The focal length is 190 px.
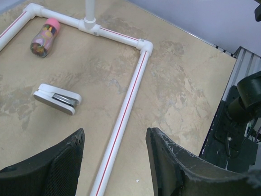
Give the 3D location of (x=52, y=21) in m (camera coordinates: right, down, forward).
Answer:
(-0.223, -0.217, 0.550)

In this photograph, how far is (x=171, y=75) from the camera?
1.871 ft

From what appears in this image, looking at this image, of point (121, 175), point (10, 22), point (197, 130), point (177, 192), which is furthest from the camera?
point (10, 22)

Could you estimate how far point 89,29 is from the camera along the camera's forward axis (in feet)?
1.906

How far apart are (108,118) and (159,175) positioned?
353 millimetres

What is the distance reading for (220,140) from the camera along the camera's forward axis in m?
0.473

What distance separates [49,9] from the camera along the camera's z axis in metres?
0.589

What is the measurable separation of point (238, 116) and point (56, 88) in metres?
0.449

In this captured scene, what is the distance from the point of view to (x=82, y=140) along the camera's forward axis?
137 mm

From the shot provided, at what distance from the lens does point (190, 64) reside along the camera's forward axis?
1.987 ft

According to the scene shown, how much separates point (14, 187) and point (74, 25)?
0.605 m

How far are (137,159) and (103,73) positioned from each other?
0.245 meters

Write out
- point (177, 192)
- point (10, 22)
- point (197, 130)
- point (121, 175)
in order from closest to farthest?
1. point (177, 192)
2. point (121, 175)
3. point (197, 130)
4. point (10, 22)

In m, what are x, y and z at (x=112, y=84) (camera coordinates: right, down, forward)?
(-0.048, -0.036, 0.518)

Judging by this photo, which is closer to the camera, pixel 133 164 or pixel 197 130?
pixel 133 164

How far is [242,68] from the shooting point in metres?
0.631

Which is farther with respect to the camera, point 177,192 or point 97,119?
point 97,119

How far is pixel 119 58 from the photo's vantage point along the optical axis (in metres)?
0.570

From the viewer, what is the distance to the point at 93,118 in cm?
45.9

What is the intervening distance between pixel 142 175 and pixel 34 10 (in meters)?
0.562

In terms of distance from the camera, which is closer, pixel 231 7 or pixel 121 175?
pixel 121 175

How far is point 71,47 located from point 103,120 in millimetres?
251

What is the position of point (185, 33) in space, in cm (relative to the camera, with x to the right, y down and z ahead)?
(19.7, -22.9, 68.5)
